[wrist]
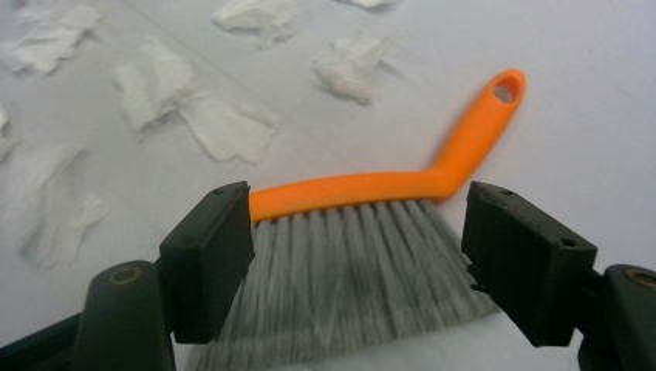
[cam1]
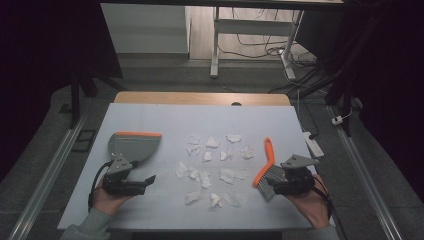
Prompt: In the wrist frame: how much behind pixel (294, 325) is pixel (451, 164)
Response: 3 cm

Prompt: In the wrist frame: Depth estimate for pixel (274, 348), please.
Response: 13 cm

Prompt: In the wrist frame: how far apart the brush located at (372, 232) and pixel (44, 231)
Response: 16 cm

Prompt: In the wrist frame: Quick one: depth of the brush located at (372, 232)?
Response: 16 cm

